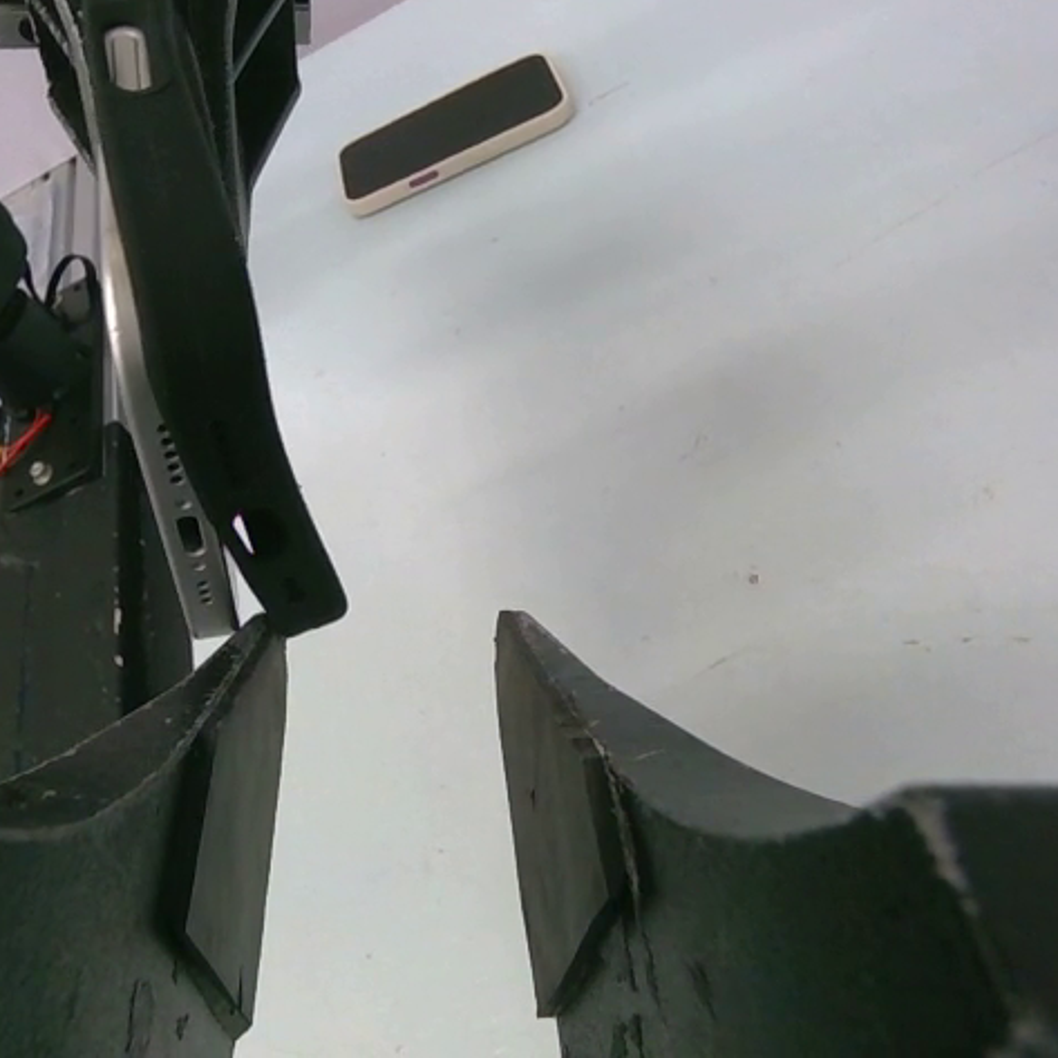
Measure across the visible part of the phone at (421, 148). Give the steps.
Actual span: about 14.9 cm
Edges: (343, 185), (562, 83)
Span in pixels = sqrt((562 - 343)^2 + (185 - 83)^2) = 242 px
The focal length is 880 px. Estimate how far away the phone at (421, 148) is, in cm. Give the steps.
Depth = focal length * actual span / span in pixels = 880 * 14.9 / 242 = 54.2 cm
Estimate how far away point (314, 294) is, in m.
0.537
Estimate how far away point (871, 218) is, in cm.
40.0
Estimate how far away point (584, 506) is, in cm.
38.1
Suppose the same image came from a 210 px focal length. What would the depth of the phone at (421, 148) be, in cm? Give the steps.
Depth = focal length * actual span / span in pixels = 210 * 14.9 / 242 = 12.9 cm
